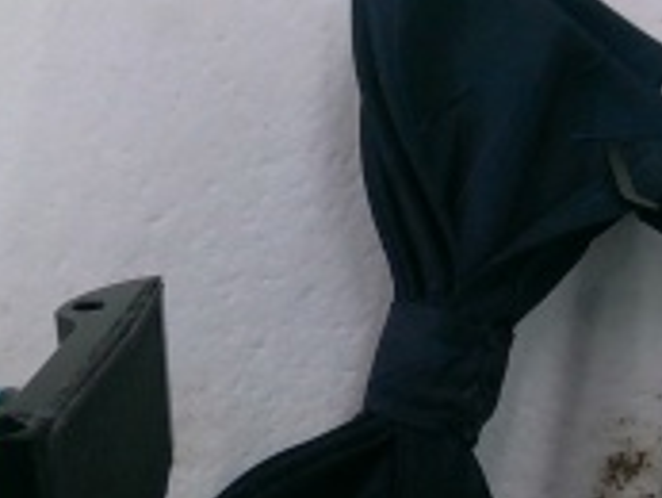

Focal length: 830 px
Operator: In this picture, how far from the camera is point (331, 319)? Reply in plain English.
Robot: Point (331, 319) appears at a camera distance of 12.7 centimetres.
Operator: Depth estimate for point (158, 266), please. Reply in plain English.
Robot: In camera coordinates, point (158, 266) has a depth of 13.2 centimetres.
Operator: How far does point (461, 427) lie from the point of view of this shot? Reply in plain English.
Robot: Point (461, 427) sits 10.8 centimetres from the camera.
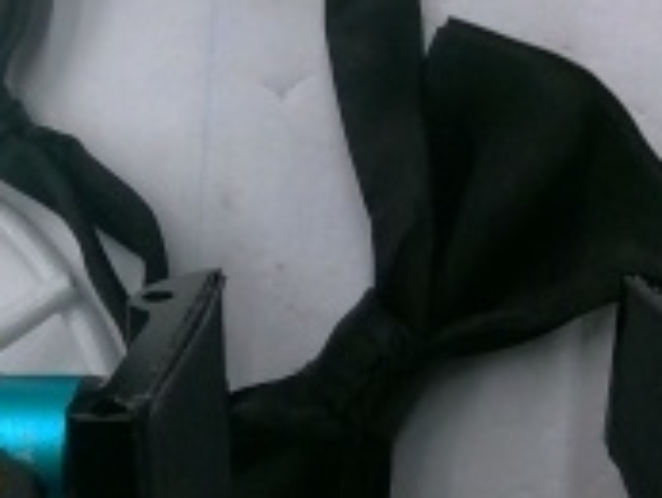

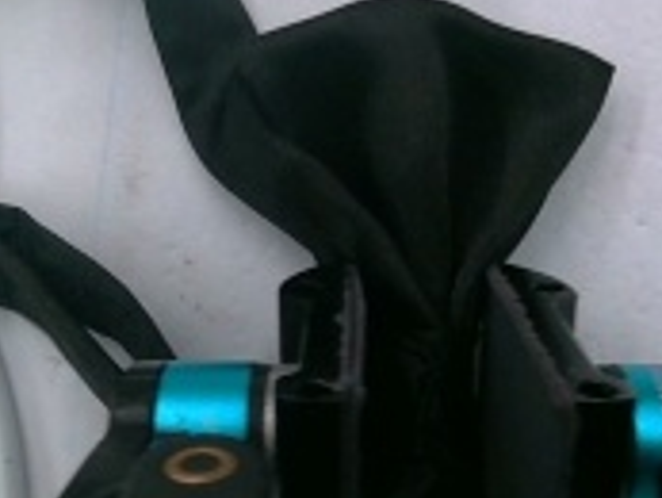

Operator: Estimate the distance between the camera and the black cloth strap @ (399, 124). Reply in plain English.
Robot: The estimated depth of the black cloth strap @ (399, 124) from the camera is 9.4 centimetres.
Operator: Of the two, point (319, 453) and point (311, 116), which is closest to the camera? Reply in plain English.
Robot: Between point (311, 116) and point (319, 453), the nearer to the camera turns out to be point (319, 453).
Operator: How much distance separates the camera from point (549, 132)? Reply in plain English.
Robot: The camera depth at point (549, 132) is 9.4 centimetres.
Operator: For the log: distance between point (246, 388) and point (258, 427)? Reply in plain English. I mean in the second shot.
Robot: Between point (246, 388) and point (258, 427), the distance is 0.9 centimetres.
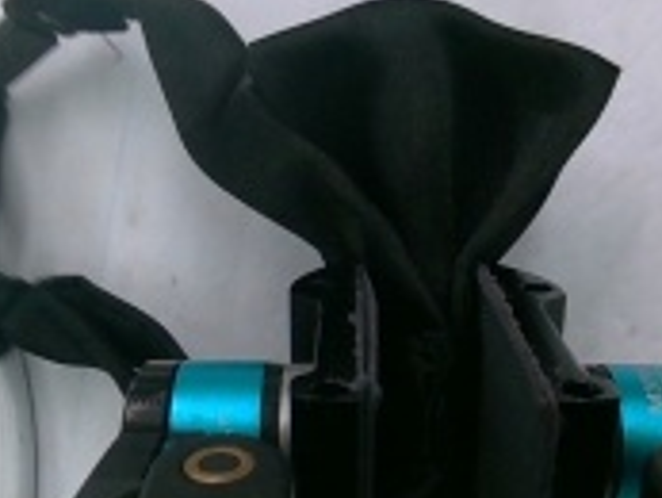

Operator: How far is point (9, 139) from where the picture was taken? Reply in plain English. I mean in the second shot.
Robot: The z-distance from the camera to point (9, 139) is 14.3 centimetres.
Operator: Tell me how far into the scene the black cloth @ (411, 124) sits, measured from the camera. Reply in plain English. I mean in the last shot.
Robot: Along the camera's viewing axis, the black cloth @ (411, 124) is 9.2 centimetres out.
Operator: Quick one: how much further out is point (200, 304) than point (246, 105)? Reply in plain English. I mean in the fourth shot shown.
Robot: The difference in camera distance, point (200, 304) minus point (246, 105), is 5.0 centimetres.
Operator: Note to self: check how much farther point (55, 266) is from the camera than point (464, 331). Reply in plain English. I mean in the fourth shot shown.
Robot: From the camera, point (55, 266) is more distant than point (464, 331) by 6.4 centimetres.
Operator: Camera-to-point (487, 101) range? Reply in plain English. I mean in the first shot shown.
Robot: The image puts point (487, 101) at a depth of 11.2 centimetres.
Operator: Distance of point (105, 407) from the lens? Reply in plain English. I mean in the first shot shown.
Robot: Point (105, 407) has a depth from the camera of 7.9 centimetres.
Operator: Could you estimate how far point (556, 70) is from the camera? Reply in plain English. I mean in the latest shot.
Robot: Relative to the camera, point (556, 70) sits at a depth of 9.5 centimetres.
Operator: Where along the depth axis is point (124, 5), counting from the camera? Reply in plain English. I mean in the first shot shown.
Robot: Judging by eye, point (124, 5) is 14.0 centimetres from the camera.
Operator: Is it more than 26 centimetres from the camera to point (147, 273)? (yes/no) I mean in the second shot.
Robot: No.
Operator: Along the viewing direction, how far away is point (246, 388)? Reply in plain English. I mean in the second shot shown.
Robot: Point (246, 388) appears at a camera distance of 12.3 centimetres.
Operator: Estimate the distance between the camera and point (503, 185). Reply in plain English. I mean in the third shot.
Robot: Seen from the camera, point (503, 185) lies at a depth of 9.3 centimetres.
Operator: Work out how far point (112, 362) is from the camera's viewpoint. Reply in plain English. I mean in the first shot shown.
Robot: From where the picture was taken, point (112, 362) is about 8.2 centimetres away.
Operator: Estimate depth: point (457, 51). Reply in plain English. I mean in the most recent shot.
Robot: Seen from the camera, point (457, 51) lies at a depth of 9.3 centimetres.
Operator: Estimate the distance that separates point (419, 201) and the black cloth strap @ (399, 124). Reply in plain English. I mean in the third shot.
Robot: distance from point (419, 201) to the black cloth strap @ (399, 124) is roughly 0.9 centimetres
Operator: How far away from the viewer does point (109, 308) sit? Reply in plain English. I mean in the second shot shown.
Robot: The distance between the lens and point (109, 308) is 13.9 centimetres.
